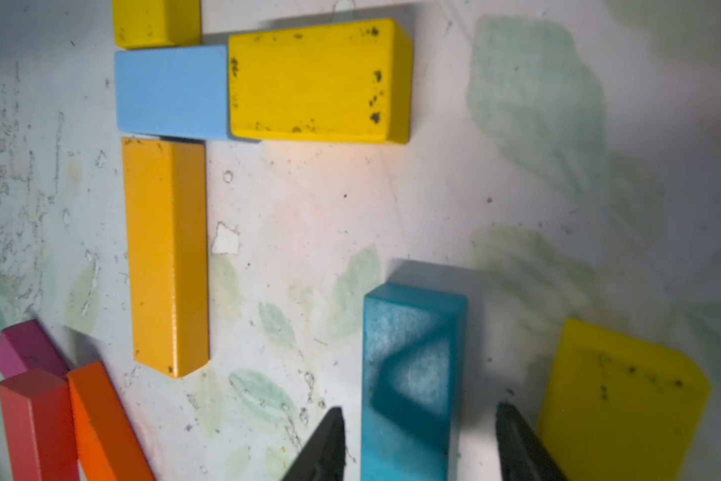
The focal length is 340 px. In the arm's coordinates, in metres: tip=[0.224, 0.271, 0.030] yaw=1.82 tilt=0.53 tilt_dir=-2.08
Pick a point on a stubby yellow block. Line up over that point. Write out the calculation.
Stubby yellow block: pixel (319, 83)
Spot straight below the gripper: (415, 409)
Offset right in the image ≈ -0.030 m
Offset up in the image ≈ 0.088 m
Image right, in the arm's axes = (cos(yaw), sin(yaw)) = (cos(1.82), sin(1.82)) = (-0.247, 0.969)
Image up, in the arm's axes = (-sin(yaw), cos(yaw)) = (-0.969, -0.247)
Move = offset right × image right + offset up × image up = -0.030 × (-0.247, 0.969) + 0.088 × (-0.969, -0.247) = (-0.078, -0.051) m
Target = tip + move = (0.224, 0.271) + (-0.078, -0.051) = (0.146, 0.220) m
Distance to move = √((-0.078)² + (-0.051)²) = 0.093 m
Lined up before moving (within 0.02 m)? 0.093 ≥ 0.02, so no
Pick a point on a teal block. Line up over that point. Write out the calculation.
Teal block: pixel (415, 321)
Spot straight below the gripper: (415, 409)
Offset right in the image ≈ 0.000 m
Offset up in the image ≈ 0.025 m
Image right, in the arm's axes = (cos(yaw), sin(yaw)) = (cos(1.82), sin(1.82)) = (-0.247, 0.969)
Image up, in the arm's axes = (-sin(yaw), cos(yaw)) = (-0.969, -0.247)
Move = offset right × image right + offset up × image up = 0.000 × (-0.247, 0.969) + 0.025 × (-0.969, -0.247) = (-0.024, -0.006) m
Target = tip + move = (0.224, 0.271) + (-0.024, -0.006) = (0.200, 0.265) m
Distance to move = √((-0.024)² + (-0.006)²) = 0.025 m
Lined up before moving (within 0.02 m)? 0.025 ≥ 0.02, so no
